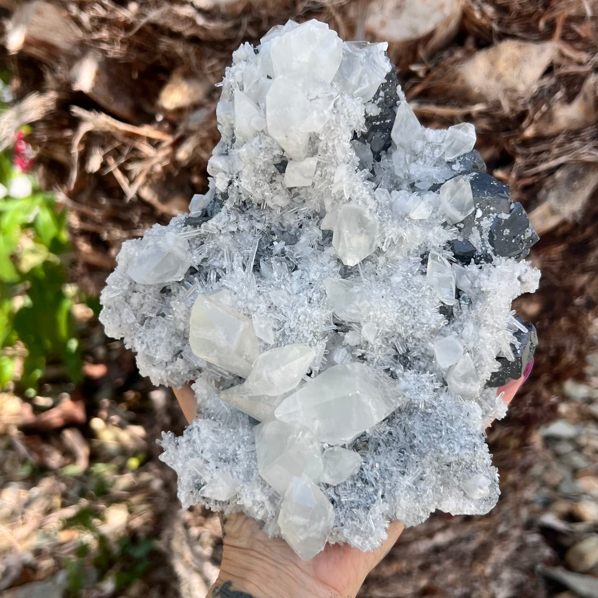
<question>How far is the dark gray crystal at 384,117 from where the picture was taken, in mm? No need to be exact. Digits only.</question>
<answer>313</answer>
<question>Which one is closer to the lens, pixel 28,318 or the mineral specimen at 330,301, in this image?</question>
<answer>mineral specimen at 330,301</answer>
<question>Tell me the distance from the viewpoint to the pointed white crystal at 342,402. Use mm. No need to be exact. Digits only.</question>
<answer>277</answer>
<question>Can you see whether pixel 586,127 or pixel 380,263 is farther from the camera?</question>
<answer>pixel 586,127</answer>
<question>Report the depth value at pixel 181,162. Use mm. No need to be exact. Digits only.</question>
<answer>419</answer>
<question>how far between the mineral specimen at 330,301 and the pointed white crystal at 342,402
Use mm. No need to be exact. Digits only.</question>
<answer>43</answer>
